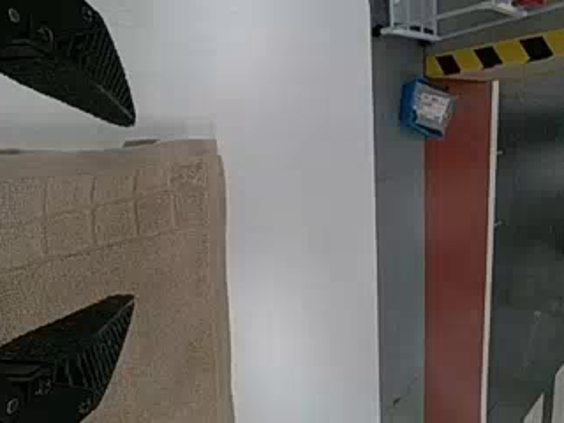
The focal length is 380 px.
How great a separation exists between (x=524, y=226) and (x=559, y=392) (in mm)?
2558

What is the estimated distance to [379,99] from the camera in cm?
177.1

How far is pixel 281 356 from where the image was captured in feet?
1.29

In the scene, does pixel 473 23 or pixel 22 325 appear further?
pixel 473 23

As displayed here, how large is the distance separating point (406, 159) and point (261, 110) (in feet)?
5.73

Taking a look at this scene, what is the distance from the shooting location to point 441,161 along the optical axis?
219.4 centimetres

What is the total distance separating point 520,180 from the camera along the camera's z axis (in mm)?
3016

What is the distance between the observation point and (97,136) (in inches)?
10.30

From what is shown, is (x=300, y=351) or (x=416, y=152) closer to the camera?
(x=300, y=351)

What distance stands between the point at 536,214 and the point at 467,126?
1.55 metres

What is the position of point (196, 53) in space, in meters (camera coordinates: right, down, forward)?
(-0.068, -0.126, 0.302)

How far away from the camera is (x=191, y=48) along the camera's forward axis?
0.30m

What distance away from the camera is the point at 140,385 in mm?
299

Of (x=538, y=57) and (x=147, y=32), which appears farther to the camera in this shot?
(x=538, y=57)

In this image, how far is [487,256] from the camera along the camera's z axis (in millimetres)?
2726

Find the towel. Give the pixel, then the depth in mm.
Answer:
(171,265), 306 mm

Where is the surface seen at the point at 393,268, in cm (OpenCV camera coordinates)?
(58.5, 29.9, 199.8)

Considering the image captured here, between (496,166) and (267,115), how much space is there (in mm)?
2795
